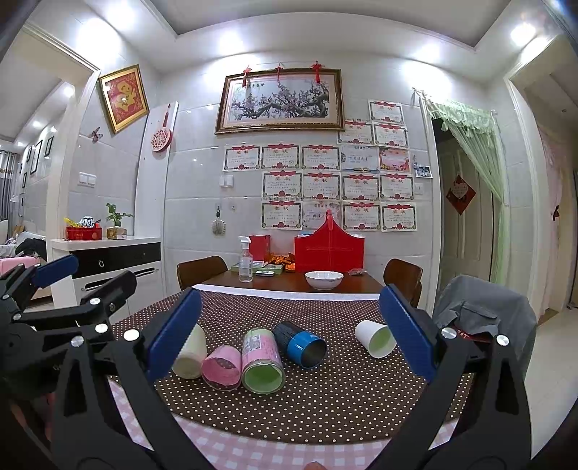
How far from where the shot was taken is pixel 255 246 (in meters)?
1.402

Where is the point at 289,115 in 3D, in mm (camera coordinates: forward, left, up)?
(1528, 5, 809)

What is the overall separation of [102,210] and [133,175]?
495 millimetres

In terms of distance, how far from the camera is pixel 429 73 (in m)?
1.416

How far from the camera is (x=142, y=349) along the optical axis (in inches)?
2.37

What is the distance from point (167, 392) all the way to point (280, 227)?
1.318m

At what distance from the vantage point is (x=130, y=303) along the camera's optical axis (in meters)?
1.183

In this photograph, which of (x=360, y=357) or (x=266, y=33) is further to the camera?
(x=266, y=33)

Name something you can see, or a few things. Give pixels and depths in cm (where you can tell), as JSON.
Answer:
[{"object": "pink checked cloth", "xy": [253, 452]}, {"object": "white bowl", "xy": [324, 280], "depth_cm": 89.4}, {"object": "spray bottle", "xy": [245, 260], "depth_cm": 105.2}, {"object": "pink cup", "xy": [222, 367], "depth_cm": 28.9}, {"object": "brown dotted mat", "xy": [343, 405], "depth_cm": 24.9}, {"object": "cream cup", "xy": [190, 356], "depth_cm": 28.9}]

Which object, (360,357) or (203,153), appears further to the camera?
(203,153)

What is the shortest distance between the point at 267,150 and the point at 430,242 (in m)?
1.372

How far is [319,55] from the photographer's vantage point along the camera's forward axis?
4.997 feet

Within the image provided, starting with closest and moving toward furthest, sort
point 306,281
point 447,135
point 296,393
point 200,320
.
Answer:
1. point 296,393
2. point 200,320
3. point 306,281
4. point 447,135

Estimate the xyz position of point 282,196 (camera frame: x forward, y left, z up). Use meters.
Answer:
(1.532, 0.049, 0.192)

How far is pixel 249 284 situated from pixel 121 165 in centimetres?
151.9

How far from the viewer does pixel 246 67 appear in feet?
5.219

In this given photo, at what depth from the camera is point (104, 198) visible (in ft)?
4.147

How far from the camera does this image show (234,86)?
5.200 ft
